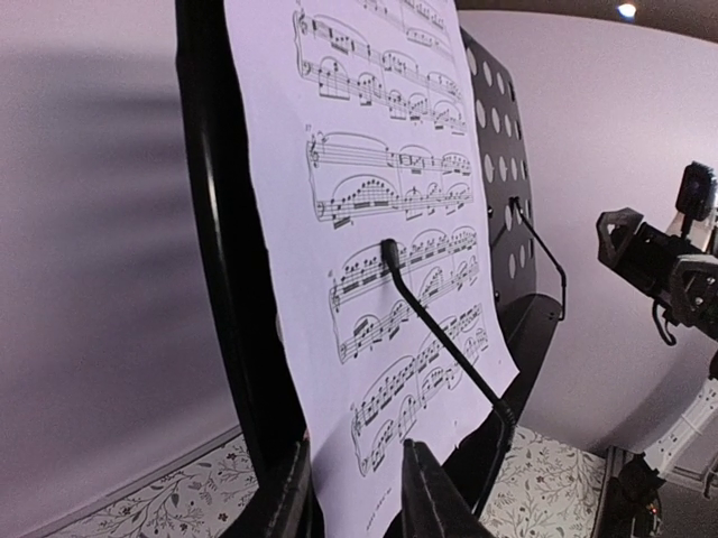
How far do the fingertips need to slide left or right to match up with the sheet music at (355,86)? [mm] No need to be exact. Tell me briefly. Answer: It comes to 1 mm left.
How far forward must the end effector still travel before its fingertips draw even with the sheet music at (355,86)? [mm] No need to be exact. Tell me briefly. Answer: 91 mm or so.
In the wrist cam view, is the sheet music at (355,86) up or down from where the gripper points, and by how much? [mm] No need to be exact. Tell me briefly. Answer: 90 mm up in the tool frame.
